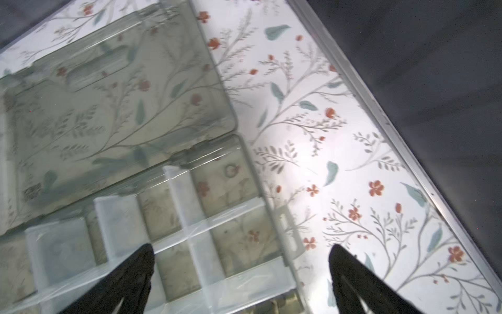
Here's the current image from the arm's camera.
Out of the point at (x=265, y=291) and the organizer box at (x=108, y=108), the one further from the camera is the organizer box at (x=108, y=108).
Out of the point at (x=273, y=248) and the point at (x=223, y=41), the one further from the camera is the point at (x=223, y=41).
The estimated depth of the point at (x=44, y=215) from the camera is twenty-three centimetres.
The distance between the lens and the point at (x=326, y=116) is twenty-one centimetres.
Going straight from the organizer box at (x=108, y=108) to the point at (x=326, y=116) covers twenty-eight centimetres.
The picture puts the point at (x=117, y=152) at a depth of twenty-three centimetres.
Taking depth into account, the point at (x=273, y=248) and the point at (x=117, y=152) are twenty-two centimetres apart.
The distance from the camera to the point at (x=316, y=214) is twenty centimetres.
